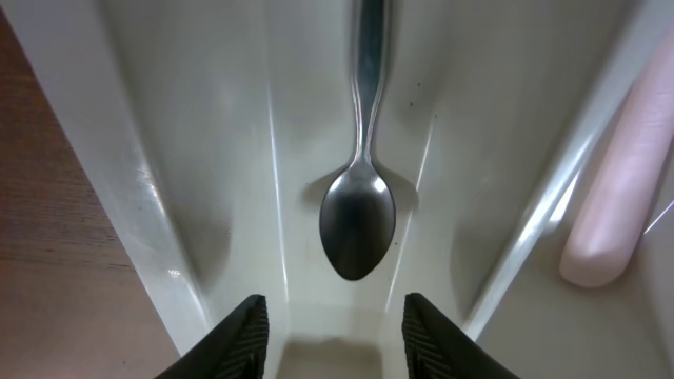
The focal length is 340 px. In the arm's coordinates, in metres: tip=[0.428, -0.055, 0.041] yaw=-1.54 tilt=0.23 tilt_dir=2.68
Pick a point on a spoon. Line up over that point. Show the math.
Spoon: pixel (356, 219)
Spot straight below the gripper: (346, 229)
Offset right in the picture ≈ 0.003 m
Offset up in the picture ≈ 0.003 m
Picture right, in the arm's axes = (cos(yaw), sin(yaw)) = (cos(-1.54), sin(-1.54)) = (0.031, -1.000)
Picture up, in the arm's axes = (-sin(yaw), cos(yaw)) = (1.000, 0.031)
Move = offset right × picture right + offset up × picture up = 0.003 × (0.031, -1.000) + 0.003 × (1.000, 0.031) = (0.003, -0.003) m
Goal = tip + move = (0.428, -0.055) + (0.003, -0.003) = (0.431, -0.058) m
Distance to move = √(0.003² + (-0.003)²) = 0.004 m
Lined up before the move (within 0.02 m)? 0.004 < 0.02, so yes
